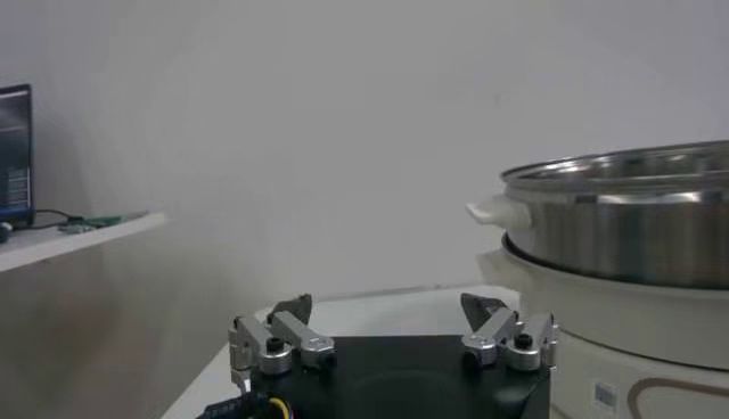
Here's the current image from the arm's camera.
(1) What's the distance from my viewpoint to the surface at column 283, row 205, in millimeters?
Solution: 711 millimeters
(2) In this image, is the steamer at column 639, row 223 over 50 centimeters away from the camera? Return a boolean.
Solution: False
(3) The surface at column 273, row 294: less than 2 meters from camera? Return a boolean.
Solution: True
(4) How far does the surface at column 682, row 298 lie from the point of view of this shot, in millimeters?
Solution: 238 millimeters
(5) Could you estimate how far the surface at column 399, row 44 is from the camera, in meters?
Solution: 0.644 meters
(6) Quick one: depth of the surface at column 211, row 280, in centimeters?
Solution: 75.1 centimeters
